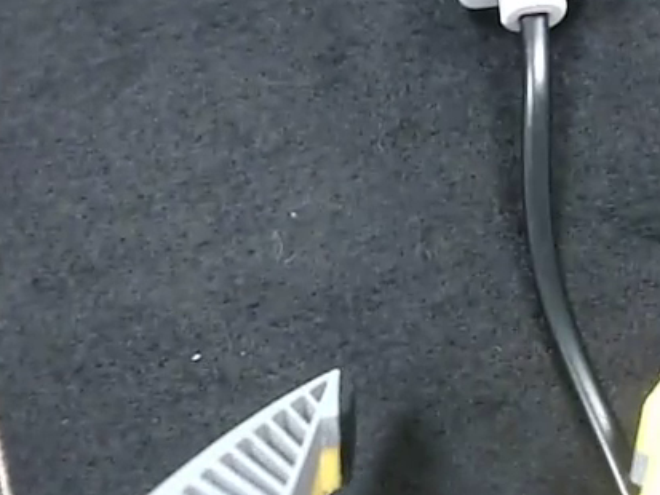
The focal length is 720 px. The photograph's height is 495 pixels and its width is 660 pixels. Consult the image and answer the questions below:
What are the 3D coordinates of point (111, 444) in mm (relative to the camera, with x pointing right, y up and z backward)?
(-43, -39, -144)

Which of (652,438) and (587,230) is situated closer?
(652,438)

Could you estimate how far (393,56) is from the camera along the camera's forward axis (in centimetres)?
14.9

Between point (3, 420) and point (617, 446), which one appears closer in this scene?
point (617, 446)

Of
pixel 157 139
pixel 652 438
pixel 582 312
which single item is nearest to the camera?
pixel 652 438

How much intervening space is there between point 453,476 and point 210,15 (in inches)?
4.21

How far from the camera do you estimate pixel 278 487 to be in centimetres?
9.9

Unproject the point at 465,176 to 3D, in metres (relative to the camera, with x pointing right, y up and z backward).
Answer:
(0.026, 0.014, -0.140)

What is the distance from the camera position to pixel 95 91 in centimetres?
16.2

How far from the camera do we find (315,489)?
10.7 cm

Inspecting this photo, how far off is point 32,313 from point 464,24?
0.105 m

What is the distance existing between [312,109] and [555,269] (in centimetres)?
5.8

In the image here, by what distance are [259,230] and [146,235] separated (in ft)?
0.078

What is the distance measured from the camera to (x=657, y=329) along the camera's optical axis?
0.126m

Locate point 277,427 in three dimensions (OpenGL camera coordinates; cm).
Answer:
(-0.8, -2.7, -11.1)

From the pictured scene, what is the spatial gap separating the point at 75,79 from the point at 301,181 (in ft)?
0.183

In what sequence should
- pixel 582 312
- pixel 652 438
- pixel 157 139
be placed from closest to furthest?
pixel 652 438
pixel 582 312
pixel 157 139

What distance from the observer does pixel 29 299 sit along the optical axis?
0.154 m

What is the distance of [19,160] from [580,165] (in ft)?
0.381

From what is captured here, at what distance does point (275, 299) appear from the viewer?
0.143m

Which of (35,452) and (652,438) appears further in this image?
(35,452)

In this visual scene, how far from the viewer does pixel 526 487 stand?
0.126 metres

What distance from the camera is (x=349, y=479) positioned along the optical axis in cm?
12.5
